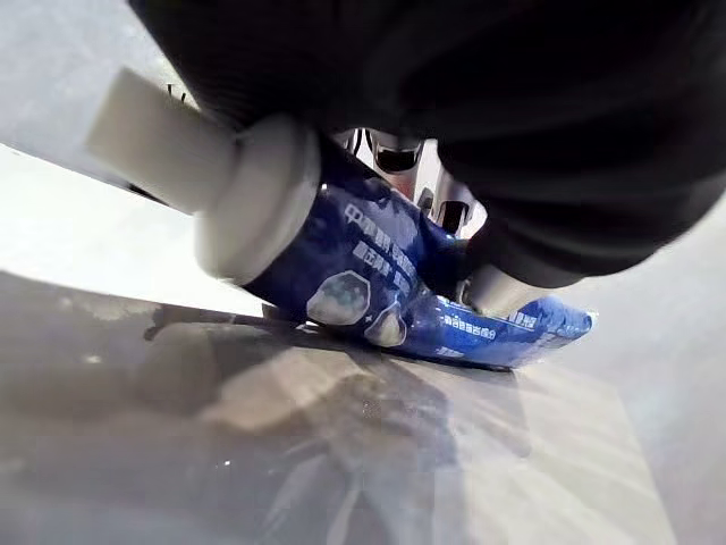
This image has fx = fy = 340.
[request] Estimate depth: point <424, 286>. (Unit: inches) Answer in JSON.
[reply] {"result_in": 4.4}
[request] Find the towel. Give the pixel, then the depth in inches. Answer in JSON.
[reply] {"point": null, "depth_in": null}
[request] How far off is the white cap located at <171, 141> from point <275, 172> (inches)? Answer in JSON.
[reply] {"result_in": 0.8}
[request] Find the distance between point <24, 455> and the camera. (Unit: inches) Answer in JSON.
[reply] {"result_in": 2.6}
